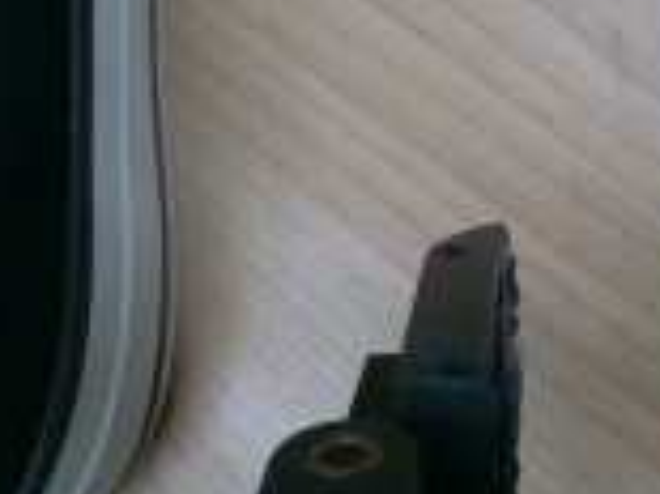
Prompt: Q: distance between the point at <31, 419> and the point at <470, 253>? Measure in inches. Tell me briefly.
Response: It comes to 2.2 inches.

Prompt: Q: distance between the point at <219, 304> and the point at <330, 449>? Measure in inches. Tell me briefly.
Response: It comes to 3.1 inches.

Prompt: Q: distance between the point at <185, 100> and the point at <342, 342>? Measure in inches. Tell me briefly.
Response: It comes to 1.8 inches.

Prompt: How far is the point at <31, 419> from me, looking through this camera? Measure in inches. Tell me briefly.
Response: Roughly 4.6 inches from the viewpoint.

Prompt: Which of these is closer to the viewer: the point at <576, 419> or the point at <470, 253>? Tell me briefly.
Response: The closer one is the point at <470, 253>.

